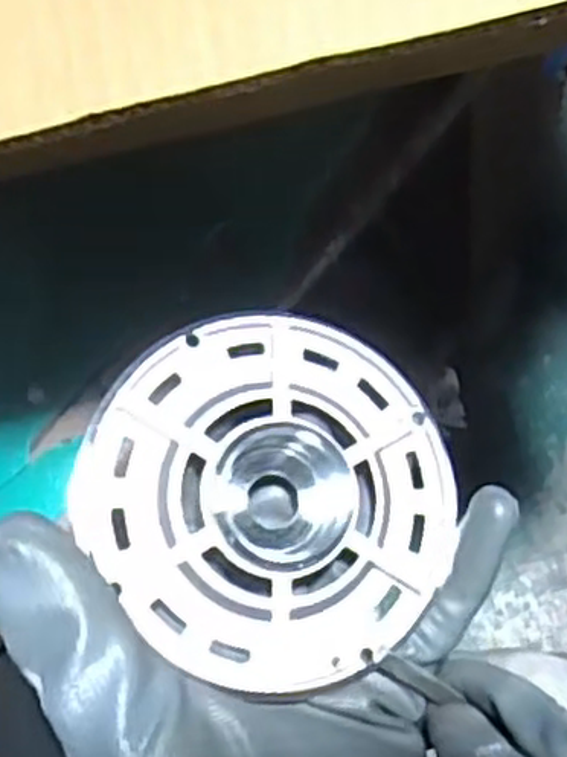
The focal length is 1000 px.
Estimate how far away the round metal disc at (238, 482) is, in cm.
29.3
